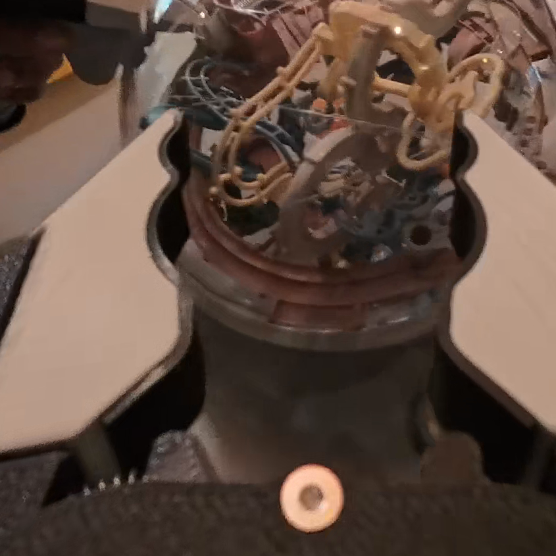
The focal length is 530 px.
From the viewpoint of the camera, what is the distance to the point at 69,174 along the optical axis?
1.366 feet

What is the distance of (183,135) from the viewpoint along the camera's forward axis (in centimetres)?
12.1

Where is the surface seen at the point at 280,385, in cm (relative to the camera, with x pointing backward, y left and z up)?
(-26.7, -0.3, -4.6)

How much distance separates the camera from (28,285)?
0.087 meters

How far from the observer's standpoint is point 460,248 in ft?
0.350

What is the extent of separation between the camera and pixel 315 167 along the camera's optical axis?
0.496ft

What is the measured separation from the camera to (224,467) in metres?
0.244

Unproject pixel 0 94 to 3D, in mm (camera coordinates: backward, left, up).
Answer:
(-310, 161, 110)

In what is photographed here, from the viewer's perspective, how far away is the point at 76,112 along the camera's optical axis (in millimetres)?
490

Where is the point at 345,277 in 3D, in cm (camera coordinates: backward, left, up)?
(-16.6, -2.1, 0.2)

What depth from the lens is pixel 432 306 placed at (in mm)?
168

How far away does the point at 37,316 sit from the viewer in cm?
8.2
